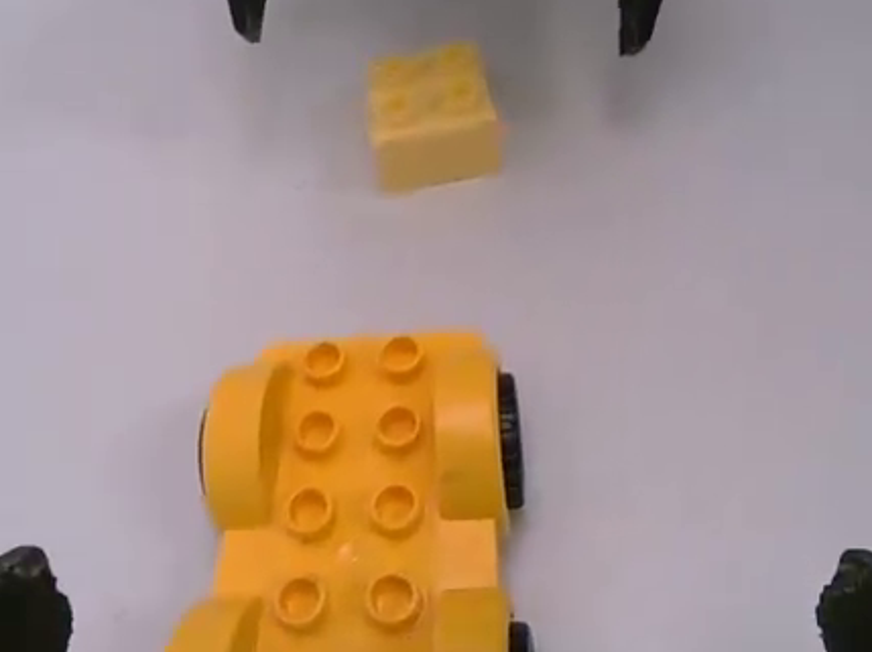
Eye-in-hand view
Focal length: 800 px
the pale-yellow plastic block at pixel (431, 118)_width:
3.3 centimetres
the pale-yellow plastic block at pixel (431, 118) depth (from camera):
20.4 centimetres
